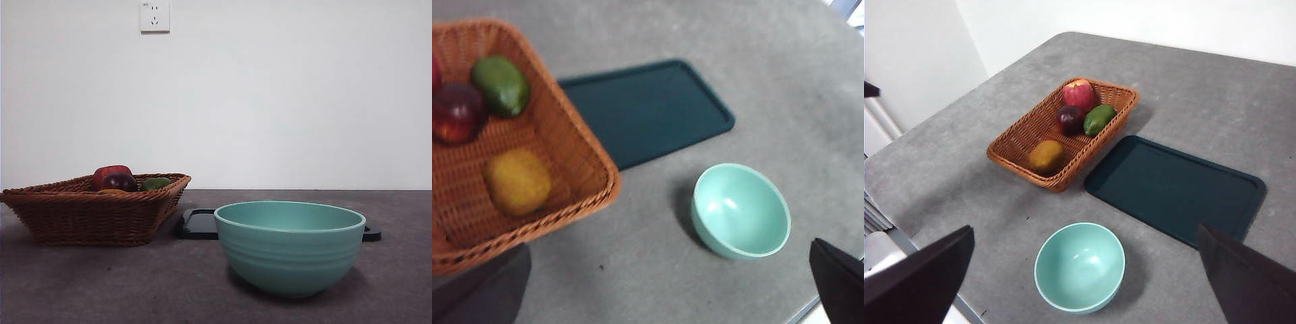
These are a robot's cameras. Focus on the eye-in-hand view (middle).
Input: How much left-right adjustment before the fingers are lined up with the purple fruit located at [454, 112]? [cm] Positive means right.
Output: -21.5
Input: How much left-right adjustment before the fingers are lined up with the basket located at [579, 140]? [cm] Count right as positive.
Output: -10.3
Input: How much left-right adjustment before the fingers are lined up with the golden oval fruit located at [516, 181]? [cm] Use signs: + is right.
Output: -14.9
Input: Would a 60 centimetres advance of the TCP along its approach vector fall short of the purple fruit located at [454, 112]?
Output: no
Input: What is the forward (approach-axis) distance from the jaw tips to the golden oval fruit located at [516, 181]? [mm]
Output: 225
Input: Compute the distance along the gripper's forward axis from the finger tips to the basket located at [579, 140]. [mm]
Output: 288
